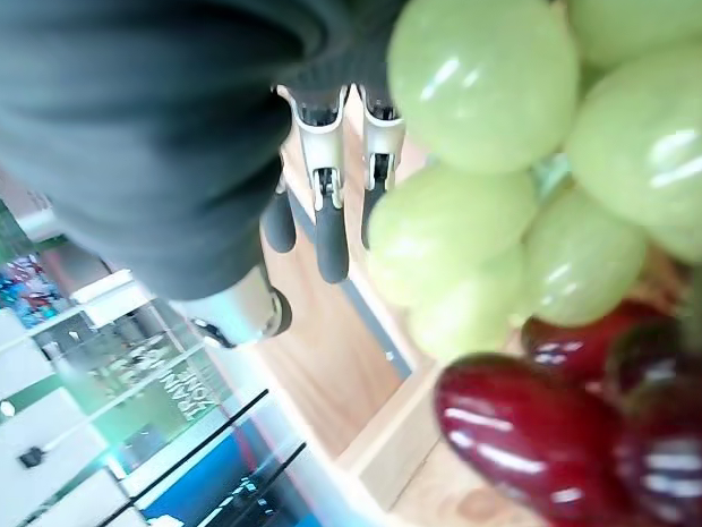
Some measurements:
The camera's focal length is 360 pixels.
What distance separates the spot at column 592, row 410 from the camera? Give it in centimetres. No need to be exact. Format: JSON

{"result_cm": 7}

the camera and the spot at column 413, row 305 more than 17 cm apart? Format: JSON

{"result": false}

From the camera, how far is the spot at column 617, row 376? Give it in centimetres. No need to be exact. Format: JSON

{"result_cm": 7}

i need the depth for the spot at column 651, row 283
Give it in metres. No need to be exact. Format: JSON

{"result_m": 0.08}

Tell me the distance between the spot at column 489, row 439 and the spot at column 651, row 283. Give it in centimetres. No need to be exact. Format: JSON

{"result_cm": 5}

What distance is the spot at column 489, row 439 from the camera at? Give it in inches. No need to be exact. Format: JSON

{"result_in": 3}

